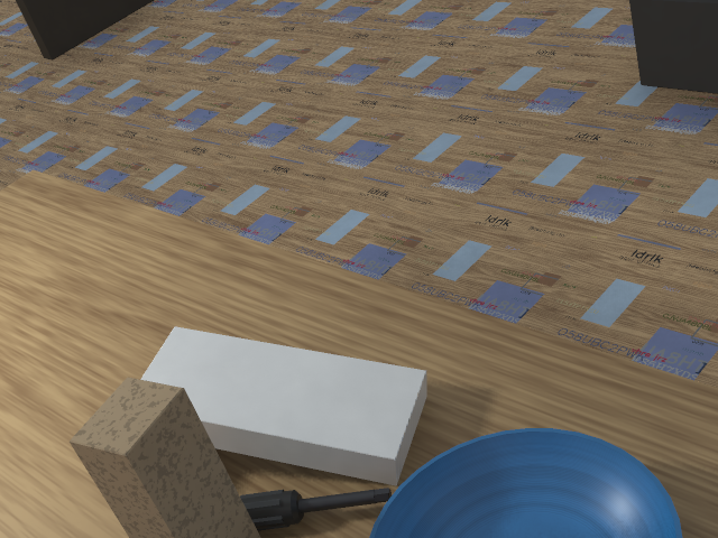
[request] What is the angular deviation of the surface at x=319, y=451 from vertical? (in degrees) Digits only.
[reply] 0
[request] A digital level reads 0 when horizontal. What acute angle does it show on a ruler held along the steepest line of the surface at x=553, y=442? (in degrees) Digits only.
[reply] 56
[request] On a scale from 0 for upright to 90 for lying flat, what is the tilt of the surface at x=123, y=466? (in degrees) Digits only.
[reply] 0
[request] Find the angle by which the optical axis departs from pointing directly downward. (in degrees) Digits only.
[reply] 57
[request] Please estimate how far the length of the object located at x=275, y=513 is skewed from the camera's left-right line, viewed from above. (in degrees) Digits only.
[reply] 5
